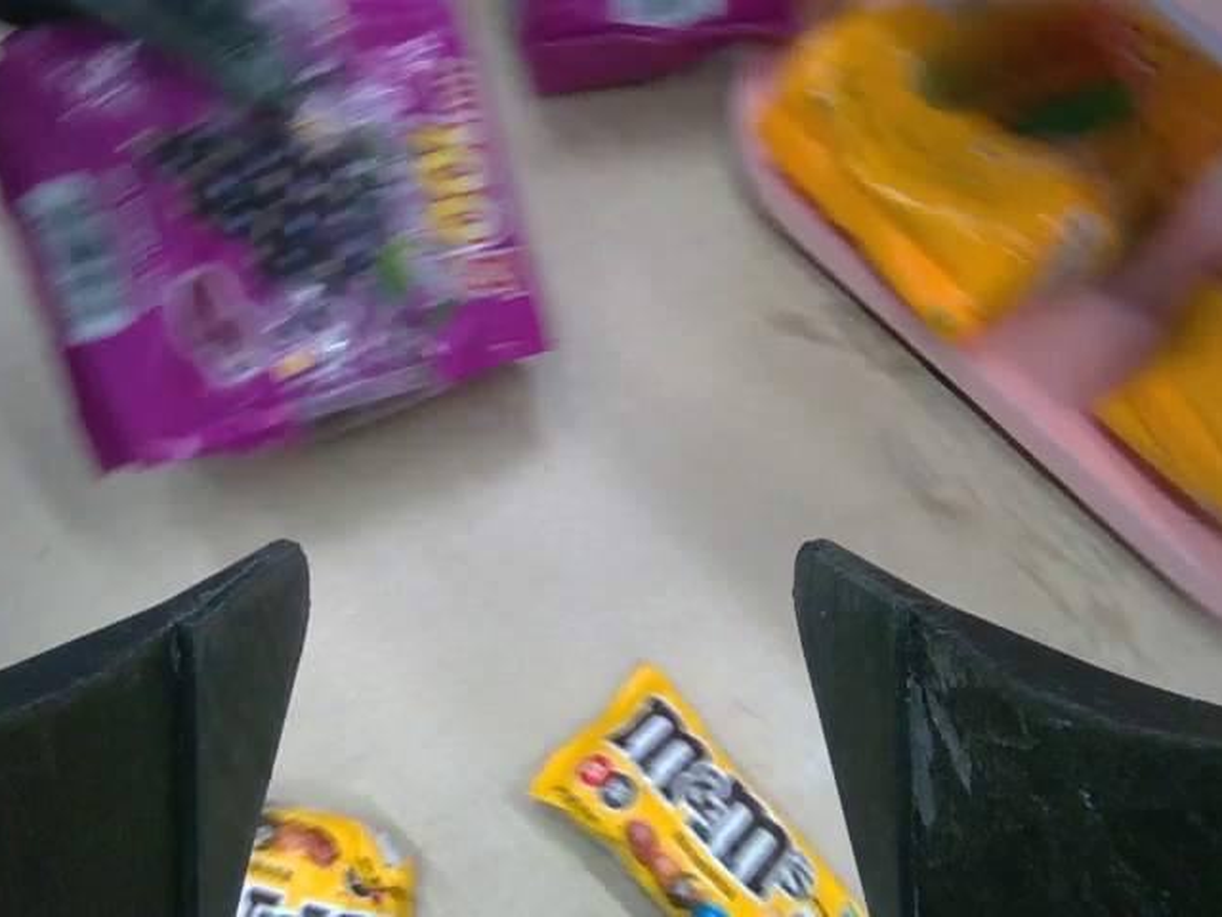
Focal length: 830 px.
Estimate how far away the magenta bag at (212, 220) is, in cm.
27.3
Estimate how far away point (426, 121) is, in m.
0.283
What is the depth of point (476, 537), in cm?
33.2
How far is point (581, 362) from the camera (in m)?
0.365
